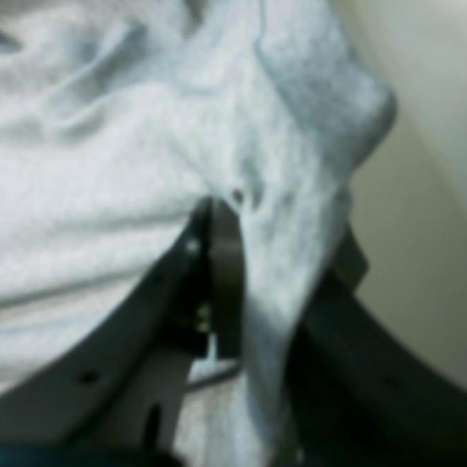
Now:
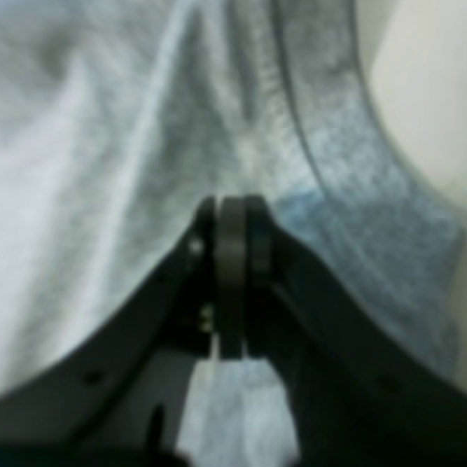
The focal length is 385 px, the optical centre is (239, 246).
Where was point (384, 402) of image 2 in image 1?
on the gripper
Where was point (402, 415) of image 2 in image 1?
on the gripper
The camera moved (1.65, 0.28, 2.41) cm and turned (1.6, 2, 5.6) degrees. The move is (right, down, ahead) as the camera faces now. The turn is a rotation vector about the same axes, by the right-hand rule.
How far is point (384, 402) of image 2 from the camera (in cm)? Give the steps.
In image 1: it moves with the camera, so can't triangulate
Estimated depth: about 5.3 cm
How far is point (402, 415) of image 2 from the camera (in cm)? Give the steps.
In image 1: it moves with the camera, so can't triangulate
Estimated depth: about 5.1 cm
